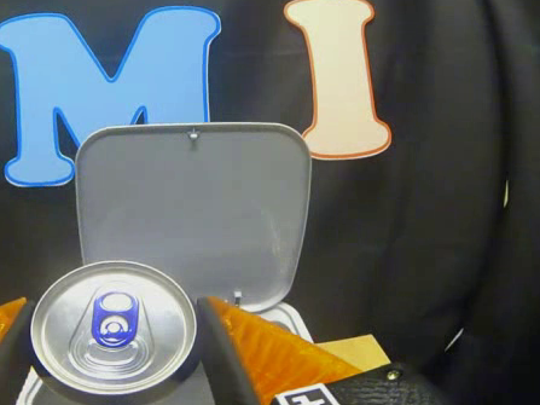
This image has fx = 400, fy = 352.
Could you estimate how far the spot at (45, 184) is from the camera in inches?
19.5

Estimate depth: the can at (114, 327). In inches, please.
4.8

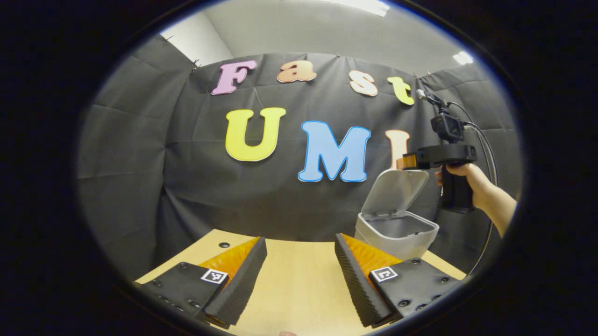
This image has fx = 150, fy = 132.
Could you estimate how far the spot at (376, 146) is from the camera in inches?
31.1

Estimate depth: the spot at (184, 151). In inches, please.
30.4

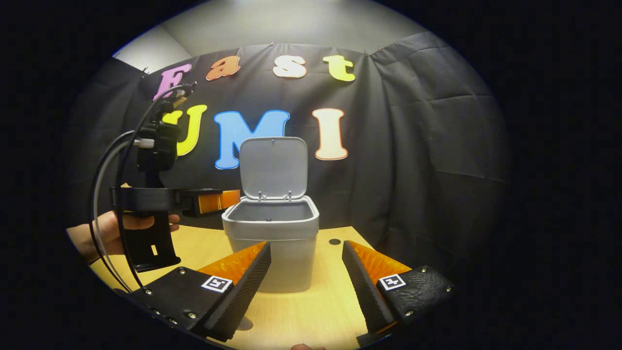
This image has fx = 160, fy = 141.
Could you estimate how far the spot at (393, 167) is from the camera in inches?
29.5

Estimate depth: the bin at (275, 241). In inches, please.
10.6

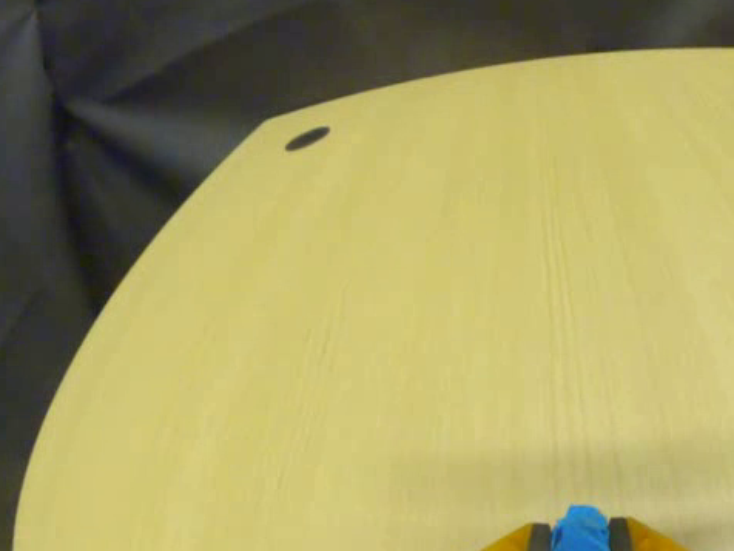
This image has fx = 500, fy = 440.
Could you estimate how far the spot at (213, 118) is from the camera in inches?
28.1

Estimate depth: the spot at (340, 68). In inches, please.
24.6

